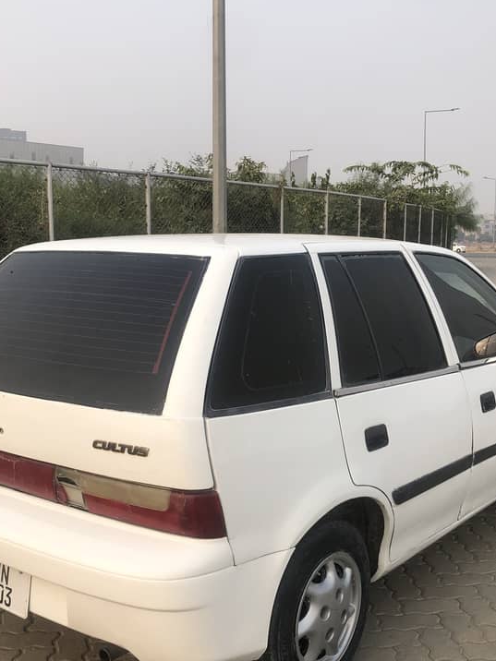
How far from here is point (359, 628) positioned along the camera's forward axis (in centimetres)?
309

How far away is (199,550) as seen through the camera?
238 cm

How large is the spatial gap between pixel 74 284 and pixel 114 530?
956 millimetres

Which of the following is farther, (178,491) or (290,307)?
(290,307)

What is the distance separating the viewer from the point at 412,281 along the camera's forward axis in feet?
12.0

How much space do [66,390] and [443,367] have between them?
1.72 meters

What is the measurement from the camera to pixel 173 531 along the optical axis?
2401 mm

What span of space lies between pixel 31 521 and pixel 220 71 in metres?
8.70

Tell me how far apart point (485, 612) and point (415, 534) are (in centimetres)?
61

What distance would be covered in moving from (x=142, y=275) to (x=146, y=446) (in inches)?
27.6

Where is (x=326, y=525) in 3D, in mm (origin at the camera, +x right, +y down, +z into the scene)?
(270, 672, 2809)

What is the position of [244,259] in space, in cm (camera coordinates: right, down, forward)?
(-1, -24, 281)

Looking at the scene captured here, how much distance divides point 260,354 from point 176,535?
0.65 metres

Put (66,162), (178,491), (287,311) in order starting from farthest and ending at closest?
(66,162) → (287,311) → (178,491)

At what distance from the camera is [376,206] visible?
20798mm

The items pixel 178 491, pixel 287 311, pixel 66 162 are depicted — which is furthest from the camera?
pixel 66 162

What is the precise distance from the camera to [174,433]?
2369 mm

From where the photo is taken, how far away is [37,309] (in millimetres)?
3005

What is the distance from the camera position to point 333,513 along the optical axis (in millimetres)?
2872

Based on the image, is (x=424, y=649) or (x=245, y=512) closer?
(x=245, y=512)

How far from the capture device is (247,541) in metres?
2.47

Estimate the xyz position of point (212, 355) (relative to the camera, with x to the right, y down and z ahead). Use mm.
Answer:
(-107, 78, 2531)

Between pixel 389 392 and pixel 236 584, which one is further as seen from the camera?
pixel 389 392
